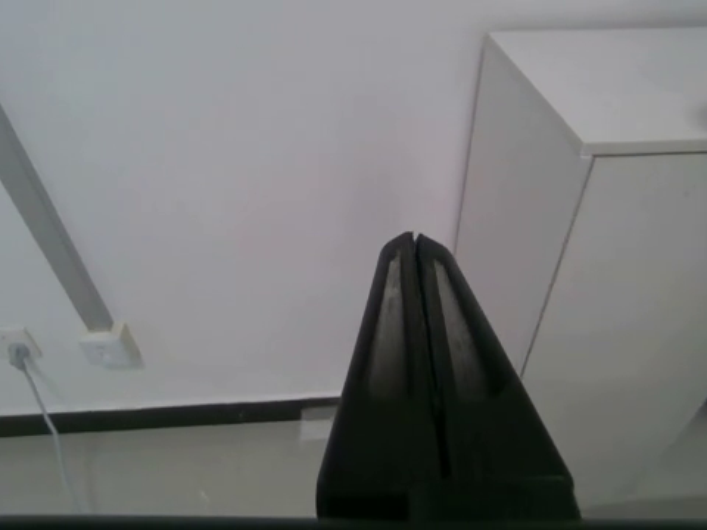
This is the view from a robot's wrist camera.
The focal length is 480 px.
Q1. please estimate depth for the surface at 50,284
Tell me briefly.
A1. It's roughly 60.9 cm from the lens.

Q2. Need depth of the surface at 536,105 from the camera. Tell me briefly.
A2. Depth: 33.3 cm.

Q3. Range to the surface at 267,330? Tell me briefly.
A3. Around 68.4 cm.

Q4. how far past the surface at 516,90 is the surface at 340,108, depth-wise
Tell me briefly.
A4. Roughly 11.8 cm farther from the camera.

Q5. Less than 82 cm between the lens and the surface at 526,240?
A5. Yes.

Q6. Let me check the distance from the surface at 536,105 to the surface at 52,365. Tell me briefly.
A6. Just about 72.1 cm.

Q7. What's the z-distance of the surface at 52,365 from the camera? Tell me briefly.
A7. It's about 70.6 cm away.

